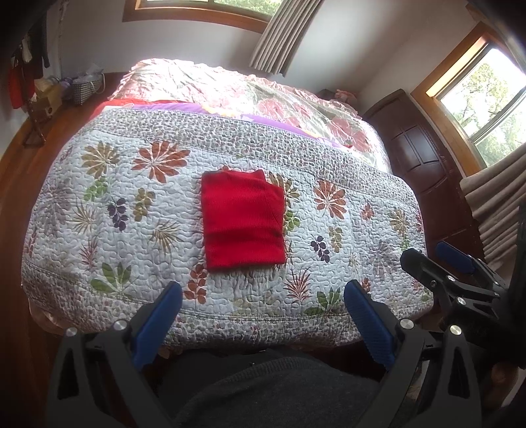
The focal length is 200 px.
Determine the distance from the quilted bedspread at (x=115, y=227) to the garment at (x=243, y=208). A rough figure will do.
About 14 inches

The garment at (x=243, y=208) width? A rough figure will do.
About 9 inches

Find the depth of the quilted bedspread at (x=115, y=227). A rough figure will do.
About 16 inches

